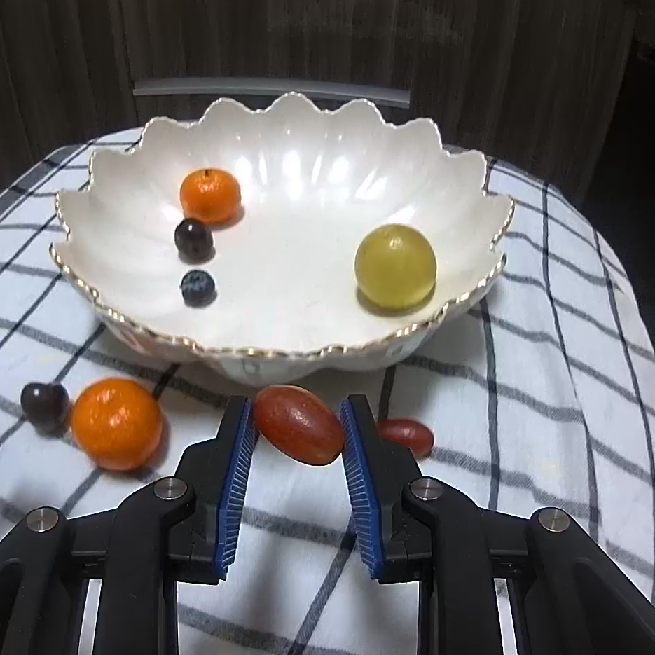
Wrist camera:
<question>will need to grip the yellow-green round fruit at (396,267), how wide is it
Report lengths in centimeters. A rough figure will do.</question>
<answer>Something like 5 centimeters.</answer>
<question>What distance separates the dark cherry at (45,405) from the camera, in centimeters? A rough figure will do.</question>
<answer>Somewhere near 19 centimeters.</answer>
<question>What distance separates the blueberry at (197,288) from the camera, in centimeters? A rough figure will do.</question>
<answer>Its depth is about 25 centimeters.</answer>
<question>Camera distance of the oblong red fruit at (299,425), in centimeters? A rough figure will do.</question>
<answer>Depth: 11 centimeters.</answer>
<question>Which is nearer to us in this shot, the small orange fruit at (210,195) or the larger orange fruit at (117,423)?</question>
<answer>The larger orange fruit is closer to the camera.</answer>
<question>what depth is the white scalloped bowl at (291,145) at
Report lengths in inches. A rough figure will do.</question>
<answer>I'd estimate 14 inches.</answer>
